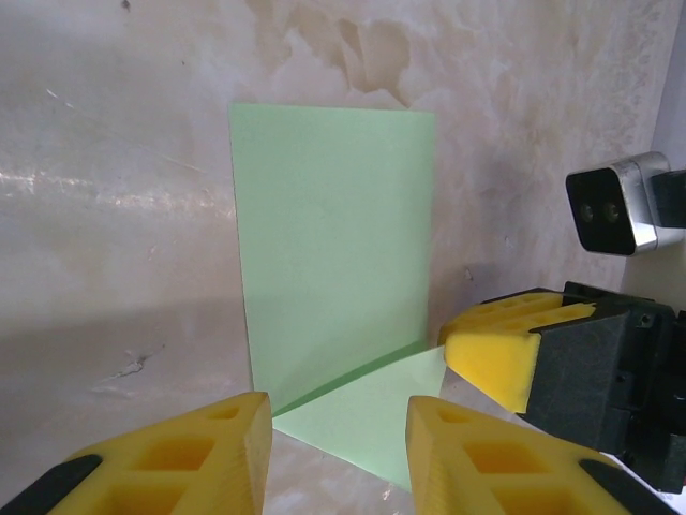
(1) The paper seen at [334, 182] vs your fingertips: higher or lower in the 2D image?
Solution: higher
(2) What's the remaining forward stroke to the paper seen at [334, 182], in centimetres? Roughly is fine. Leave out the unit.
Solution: 7
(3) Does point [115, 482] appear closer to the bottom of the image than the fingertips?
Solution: yes
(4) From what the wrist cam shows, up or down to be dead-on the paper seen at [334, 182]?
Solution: up
